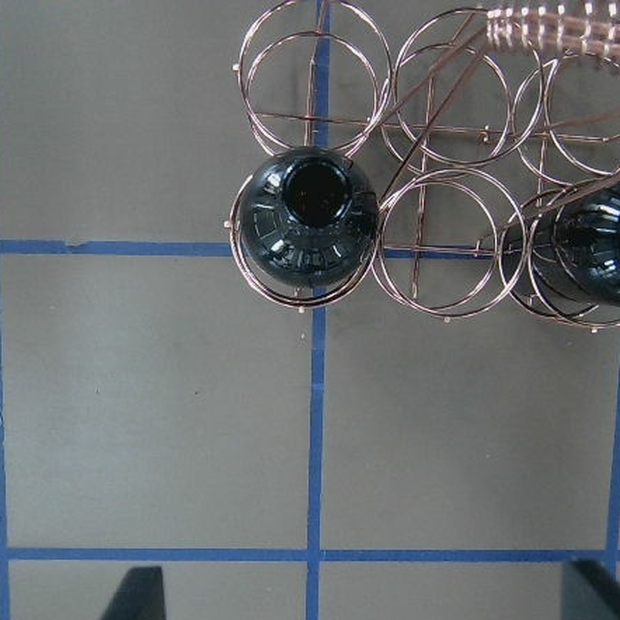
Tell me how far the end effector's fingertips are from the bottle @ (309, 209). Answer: Roughly 12.7 cm.
